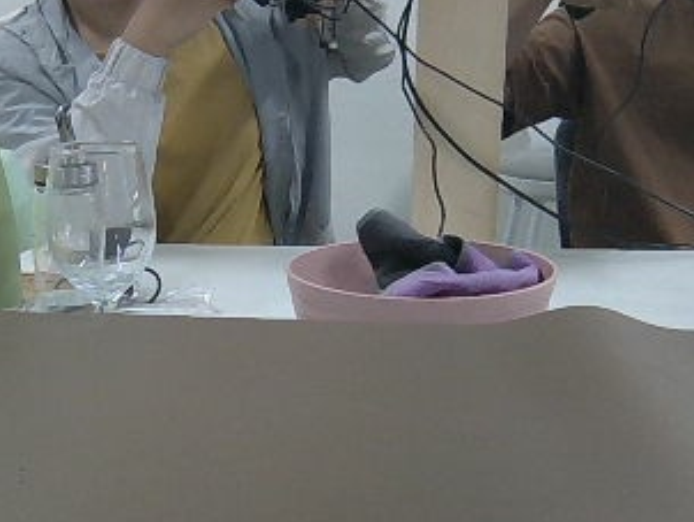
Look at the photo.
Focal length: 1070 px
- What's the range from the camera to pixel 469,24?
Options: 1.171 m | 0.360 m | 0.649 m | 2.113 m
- 1.171 m
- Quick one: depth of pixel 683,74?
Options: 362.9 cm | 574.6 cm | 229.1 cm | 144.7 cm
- 144.7 cm
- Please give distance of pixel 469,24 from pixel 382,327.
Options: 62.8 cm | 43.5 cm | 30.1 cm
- 62.8 cm
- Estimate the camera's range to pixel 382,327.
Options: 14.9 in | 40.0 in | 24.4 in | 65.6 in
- 24.4 in
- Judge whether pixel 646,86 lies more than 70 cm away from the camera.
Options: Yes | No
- Yes
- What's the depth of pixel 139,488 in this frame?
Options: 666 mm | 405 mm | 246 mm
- 405 mm
